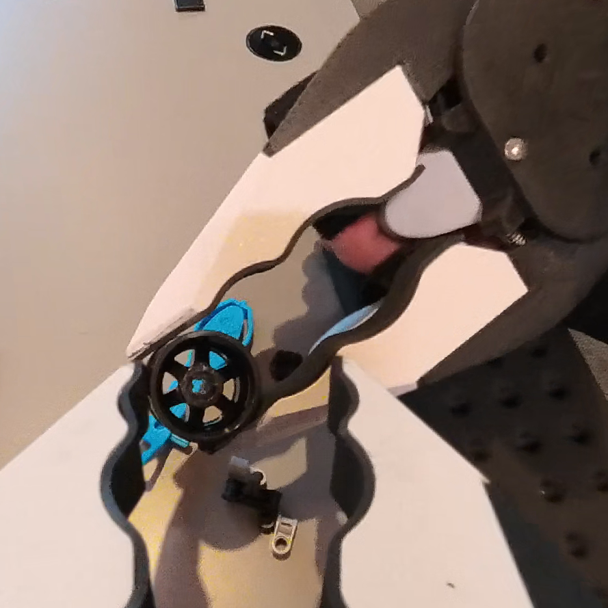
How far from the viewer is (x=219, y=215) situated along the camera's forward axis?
152 millimetres

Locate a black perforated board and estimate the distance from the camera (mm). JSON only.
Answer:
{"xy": [579, 476], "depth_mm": 224}

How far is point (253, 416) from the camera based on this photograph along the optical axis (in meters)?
0.150

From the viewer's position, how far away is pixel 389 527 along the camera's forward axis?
80 millimetres

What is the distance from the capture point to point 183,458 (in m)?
0.218

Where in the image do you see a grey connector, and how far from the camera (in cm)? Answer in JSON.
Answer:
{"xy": [284, 536], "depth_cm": 19.9}

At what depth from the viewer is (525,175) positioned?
0.164 meters

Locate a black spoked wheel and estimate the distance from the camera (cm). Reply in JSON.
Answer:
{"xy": [202, 390], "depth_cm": 15.2}

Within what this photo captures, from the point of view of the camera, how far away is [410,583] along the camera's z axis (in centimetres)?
7.0

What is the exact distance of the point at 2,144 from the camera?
30.5 cm

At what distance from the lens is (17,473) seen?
0.277 feet
